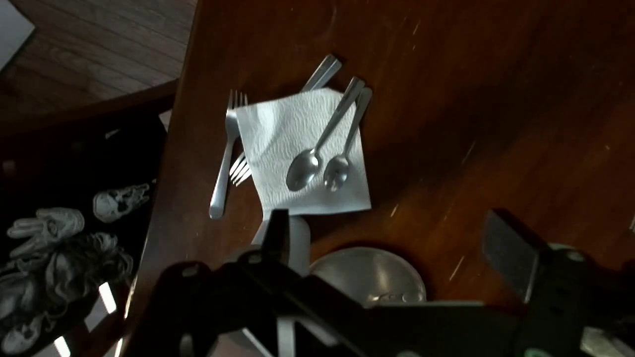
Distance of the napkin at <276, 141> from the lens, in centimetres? Looks like 44.5 centimetres.
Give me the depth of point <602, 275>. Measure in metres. Its depth is about 0.113 metres.
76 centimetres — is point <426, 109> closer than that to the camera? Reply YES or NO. YES
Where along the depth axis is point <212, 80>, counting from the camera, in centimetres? I'd estimate 42.9 centimetres.
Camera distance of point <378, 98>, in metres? The depth is 0.430 metres.
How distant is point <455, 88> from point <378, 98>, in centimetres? Just about 8.8 centimetres.
